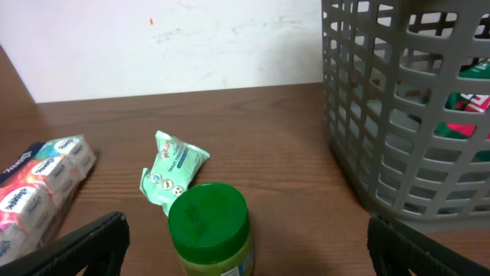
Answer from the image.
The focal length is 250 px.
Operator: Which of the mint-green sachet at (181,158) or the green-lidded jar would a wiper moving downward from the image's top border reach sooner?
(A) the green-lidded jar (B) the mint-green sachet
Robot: (B)
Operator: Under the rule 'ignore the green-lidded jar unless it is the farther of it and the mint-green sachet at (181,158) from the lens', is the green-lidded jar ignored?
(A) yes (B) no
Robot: (A)
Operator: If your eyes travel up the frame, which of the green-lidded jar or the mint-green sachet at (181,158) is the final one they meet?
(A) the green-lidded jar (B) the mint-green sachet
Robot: (B)
